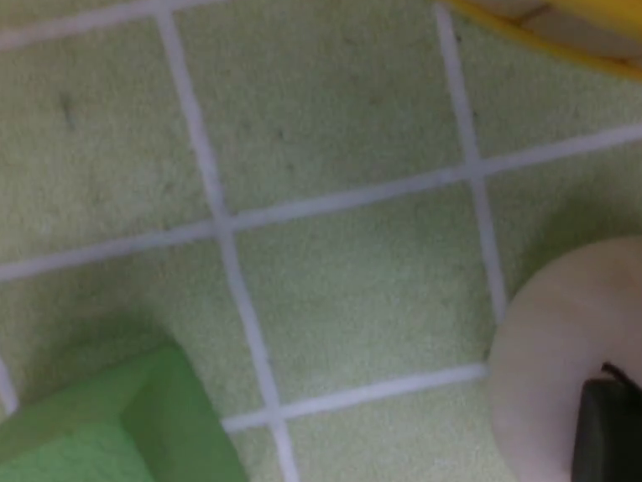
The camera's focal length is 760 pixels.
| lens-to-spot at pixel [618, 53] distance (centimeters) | 11 |
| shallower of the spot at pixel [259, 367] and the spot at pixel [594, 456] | spot at pixel [594, 456] |
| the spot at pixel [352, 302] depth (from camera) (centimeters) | 14 |
